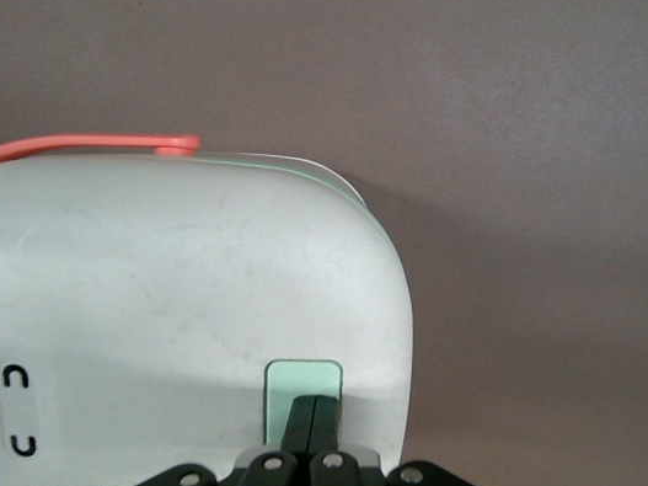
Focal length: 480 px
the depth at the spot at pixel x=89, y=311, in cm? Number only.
14.9

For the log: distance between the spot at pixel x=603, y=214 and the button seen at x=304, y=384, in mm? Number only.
269

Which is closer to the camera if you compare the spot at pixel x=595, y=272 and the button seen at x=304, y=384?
button seen at x=304, y=384

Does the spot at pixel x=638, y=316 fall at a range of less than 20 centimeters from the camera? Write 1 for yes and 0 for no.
0

